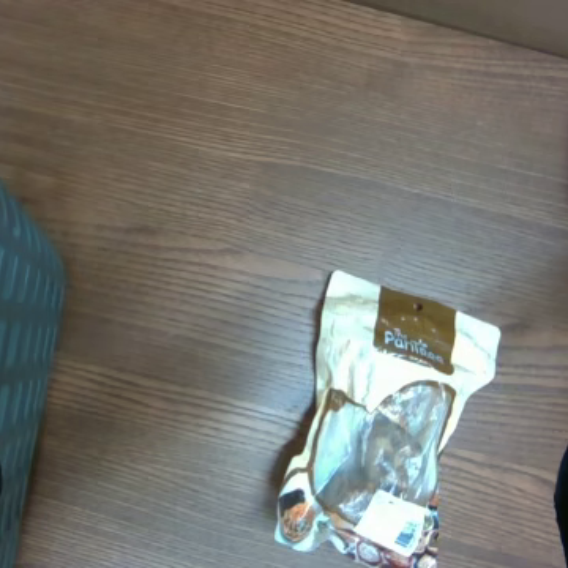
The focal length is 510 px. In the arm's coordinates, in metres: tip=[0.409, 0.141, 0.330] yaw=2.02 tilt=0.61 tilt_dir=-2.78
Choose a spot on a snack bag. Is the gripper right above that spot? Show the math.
Snack bag: pixel (404, 352)
Spot straight below the gripper: (225, 385)
Offset right in the image ≈ 0.142 m
Offset up in the image ≈ 0.027 m
Image right, in the arm's axes = (cos(yaw), sin(yaw)) = (cos(2.02), sin(2.02)) = (-0.434, 0.901)
Image up, in the arm's axes = (-sin(yaw), cos(yaw)) = (-0.901, -0.434)
Move = offset right × image right + offset up × image up = 0.142 × (-0.434, 0.901) + 0.027 × (-0.901, -0.434) = (-0.086, 0.116) m
New position = tip + move = (0.409, 0.141) + (-0.086, 0.116) = (0.323, 0.257) m
Length of the move = √((-0.086)² + 0.116²) = 0.144 m
Lined up (within 0.02 m)? 0.144 ≥ 0.02, so no
